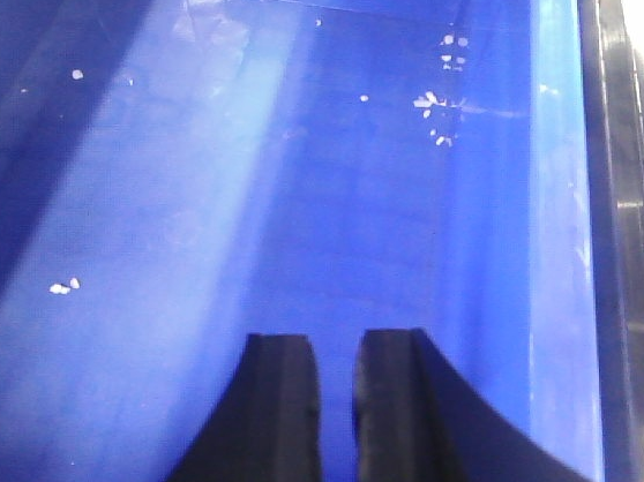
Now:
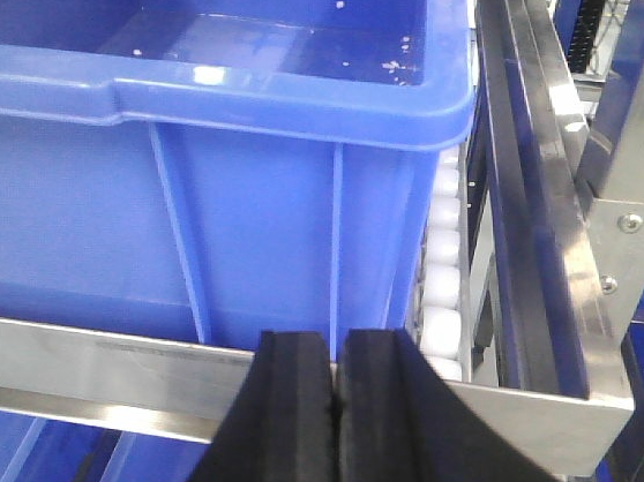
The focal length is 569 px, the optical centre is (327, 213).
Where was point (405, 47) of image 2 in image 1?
[447, 58]
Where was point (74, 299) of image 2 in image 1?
out of view
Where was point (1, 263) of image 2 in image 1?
out of view
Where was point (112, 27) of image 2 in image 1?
[40, 24]
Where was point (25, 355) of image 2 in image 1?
out of view
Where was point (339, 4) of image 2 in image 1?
out of view
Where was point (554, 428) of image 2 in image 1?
out of view
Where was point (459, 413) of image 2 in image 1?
on the gripper
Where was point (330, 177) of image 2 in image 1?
out of view
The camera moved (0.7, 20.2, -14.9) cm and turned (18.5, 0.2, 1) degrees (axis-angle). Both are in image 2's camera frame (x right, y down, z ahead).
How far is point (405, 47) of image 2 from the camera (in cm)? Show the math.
Same point in image 1: (447, 58)
Lens distortion: small
Without the rotation = (447, 58) rotated by (-18.5, -0.2, -1) degrees = (440, 243)
Shift in y = 243 - 47 = 196 px
Pixels from centre = 243 - 213 = 30 px
Depth = (focal length × move down - pixels from centre × move ahead) / shift = (569 × 20.2 - 30 × (-14.9)) / 196 = (11493.8 - (-447)) / 196 = 11940.8 / 196 = 60.9 cm
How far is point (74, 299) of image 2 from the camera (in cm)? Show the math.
Same point in image 1: out of view, so can't triangulate
Depth ≈ 28.8 cm
